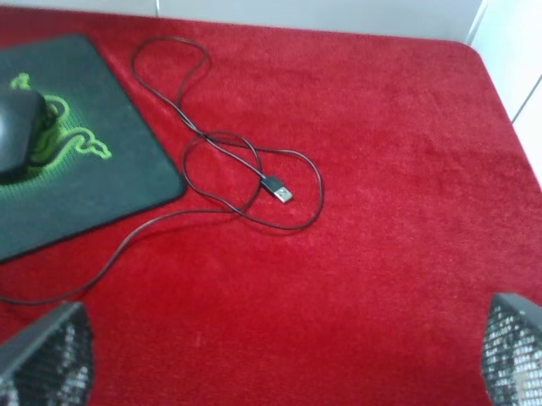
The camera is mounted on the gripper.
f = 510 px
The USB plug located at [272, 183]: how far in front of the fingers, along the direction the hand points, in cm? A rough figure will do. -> 34 centimetres
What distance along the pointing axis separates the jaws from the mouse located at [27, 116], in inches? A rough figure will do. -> 14 inches
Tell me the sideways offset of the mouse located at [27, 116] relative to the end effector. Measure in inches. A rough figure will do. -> Left by 9 inches
